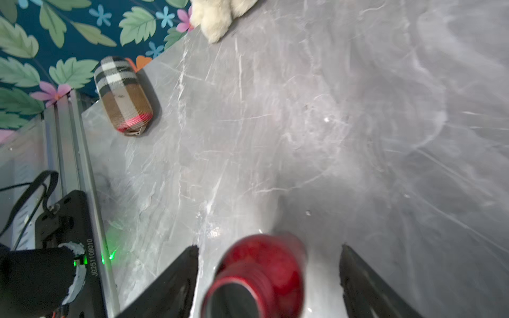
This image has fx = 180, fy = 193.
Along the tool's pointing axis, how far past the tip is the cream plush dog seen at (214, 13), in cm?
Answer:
About 28.0 centimeters along the axis.
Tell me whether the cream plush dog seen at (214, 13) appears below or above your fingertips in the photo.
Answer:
The cream plush dog seen at (214, 13) appears above the fingertips in the photo.
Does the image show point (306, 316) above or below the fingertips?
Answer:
In the image, point (306, 316) is below the fingertips.
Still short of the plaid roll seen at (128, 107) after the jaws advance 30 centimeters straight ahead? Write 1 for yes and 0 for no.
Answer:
0
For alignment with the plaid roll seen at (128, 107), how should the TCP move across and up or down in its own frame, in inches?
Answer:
You'd move 7.5 inches left and 1.3 inches up.
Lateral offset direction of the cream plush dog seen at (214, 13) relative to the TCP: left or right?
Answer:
That's left.
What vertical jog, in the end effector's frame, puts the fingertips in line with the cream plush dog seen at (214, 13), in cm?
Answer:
You'd move 14.8 centimeters up.
